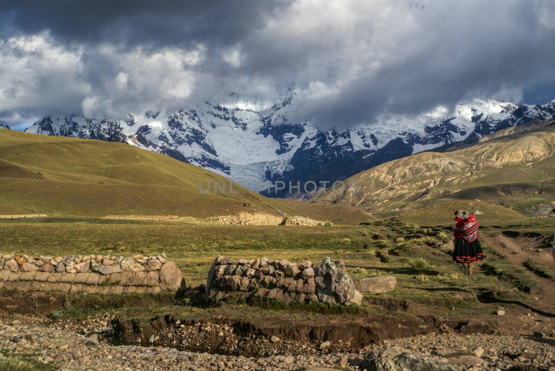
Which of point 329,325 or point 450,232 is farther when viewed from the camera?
point 450,232

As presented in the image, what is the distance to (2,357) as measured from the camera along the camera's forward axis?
447 inches

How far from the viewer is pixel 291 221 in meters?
72.0

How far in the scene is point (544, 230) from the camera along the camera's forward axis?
39.5 meters

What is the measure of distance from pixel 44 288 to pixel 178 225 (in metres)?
38.5

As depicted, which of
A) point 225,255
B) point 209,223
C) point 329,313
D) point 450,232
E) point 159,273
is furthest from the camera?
point 209,223

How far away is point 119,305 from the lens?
18.6 m

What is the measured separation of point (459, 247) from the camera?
73.6 ft

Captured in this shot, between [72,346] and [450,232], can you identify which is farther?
[450,232]

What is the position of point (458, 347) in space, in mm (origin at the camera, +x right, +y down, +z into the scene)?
(5569, 4998, 12711)

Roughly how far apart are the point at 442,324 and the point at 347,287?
3.67 m

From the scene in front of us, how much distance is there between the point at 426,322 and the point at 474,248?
28.2 feet

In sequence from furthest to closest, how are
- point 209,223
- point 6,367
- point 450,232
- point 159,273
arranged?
point 209,223 > point 450,232 > point 159,273 > point 6,367

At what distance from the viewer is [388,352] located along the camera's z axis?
1126 cm

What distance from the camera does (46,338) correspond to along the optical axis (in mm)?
14172

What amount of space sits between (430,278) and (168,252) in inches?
967

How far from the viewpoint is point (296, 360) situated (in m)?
12.6

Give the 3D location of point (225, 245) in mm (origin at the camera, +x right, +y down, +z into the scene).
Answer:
(-5396, 6323, 43250)

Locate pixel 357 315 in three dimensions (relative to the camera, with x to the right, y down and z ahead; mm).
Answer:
(3085, 5006, 15930)

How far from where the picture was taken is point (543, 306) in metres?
17.0

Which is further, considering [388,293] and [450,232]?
[450,232]

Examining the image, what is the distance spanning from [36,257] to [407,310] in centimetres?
1792

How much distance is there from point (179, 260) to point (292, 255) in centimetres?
921
